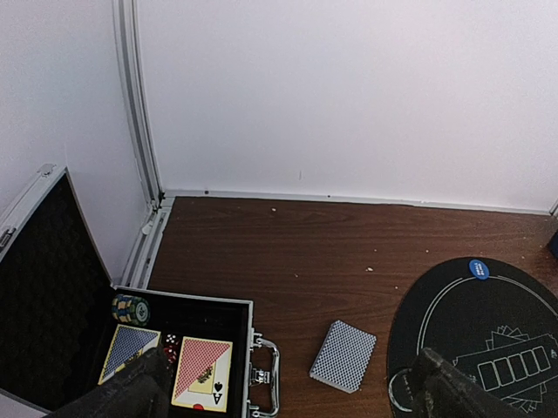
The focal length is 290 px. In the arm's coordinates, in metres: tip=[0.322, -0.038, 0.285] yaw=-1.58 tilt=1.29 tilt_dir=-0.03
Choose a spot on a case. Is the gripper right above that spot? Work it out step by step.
Case: pixel (57, 289)
Spot straight below the gripper: below the image
Gap right in the image ≈ -0.237 m
Gap up in the image ≈ 0.093 m
Image right, in the arm's axes = (cos(yaw), sin(yaw)) = (cos(-1.58), sin(-1.58)) = (-0.009, -1.000)
Image up, in the arm's axes = (-sin(yaw), cos(yaw)) = (1.000, -0.009)
Move = gap right * image right + gap up * image up = -0.237 * (-0.009, -1.000) + 0.093 * (1.000, -0.009) = (0.095, 0.236) m
Goal = tip + move = (0.322, -0.038) + (0.095, 0.236) = (0.417, 0.198) m
Distance to move = sqrt(0.095^2 + 0.236^2) = 0.254 m
Lined up (within 0.02 m)? 0.254 >= 0.02, so no
